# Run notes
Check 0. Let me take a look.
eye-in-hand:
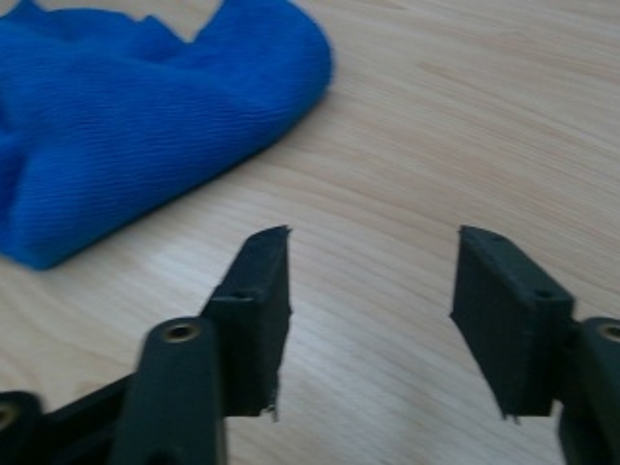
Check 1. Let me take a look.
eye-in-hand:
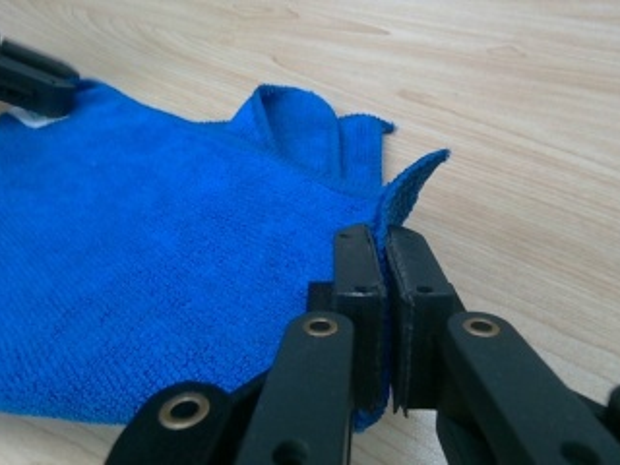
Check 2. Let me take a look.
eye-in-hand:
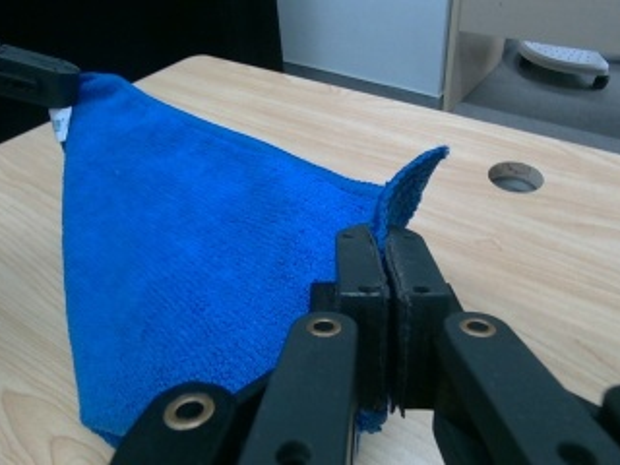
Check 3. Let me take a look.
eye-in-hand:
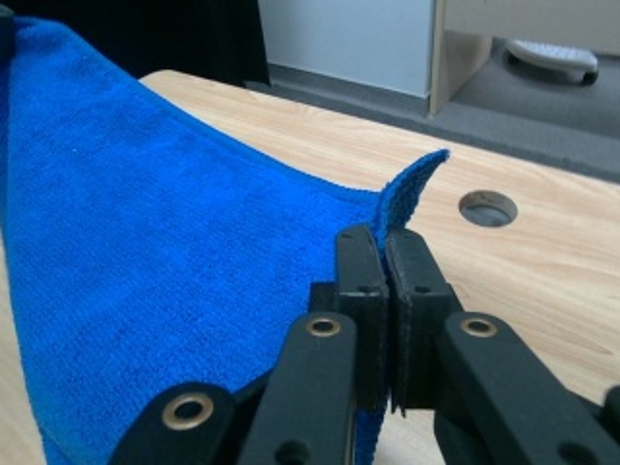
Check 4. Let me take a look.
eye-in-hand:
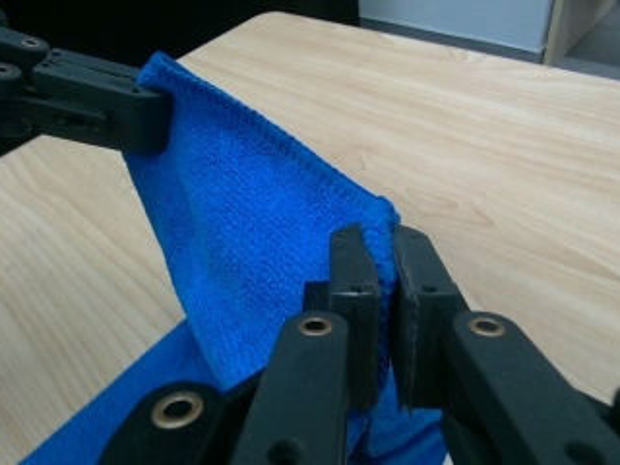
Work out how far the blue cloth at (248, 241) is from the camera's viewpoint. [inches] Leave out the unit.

4.7

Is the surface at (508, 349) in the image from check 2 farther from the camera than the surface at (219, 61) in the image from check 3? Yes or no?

no

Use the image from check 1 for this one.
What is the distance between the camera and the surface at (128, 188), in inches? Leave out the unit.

8.4

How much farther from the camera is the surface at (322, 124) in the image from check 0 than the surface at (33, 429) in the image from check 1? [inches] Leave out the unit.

2.5

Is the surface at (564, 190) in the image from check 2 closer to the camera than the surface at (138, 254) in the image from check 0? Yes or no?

no

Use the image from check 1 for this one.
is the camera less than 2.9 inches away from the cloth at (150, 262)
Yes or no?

no

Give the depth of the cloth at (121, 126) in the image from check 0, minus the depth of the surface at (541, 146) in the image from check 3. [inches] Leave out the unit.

-46.7

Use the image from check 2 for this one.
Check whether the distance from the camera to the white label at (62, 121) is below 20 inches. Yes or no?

yes

